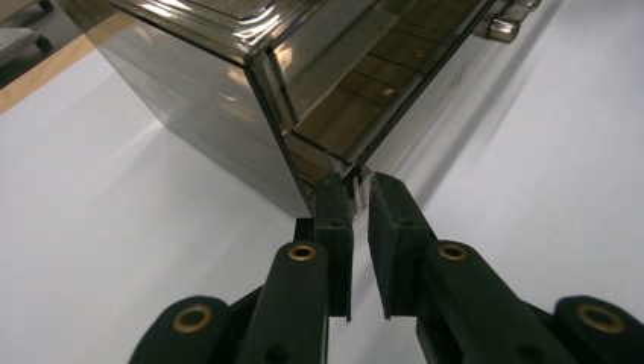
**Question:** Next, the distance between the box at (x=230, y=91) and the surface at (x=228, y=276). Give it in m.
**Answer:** 0.104 m

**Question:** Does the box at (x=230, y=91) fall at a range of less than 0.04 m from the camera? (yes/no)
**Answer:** no

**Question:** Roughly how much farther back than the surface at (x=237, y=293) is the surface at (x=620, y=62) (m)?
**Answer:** 0.037 m

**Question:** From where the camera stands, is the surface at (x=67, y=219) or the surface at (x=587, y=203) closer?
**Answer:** the surface at (x=587, y=203)

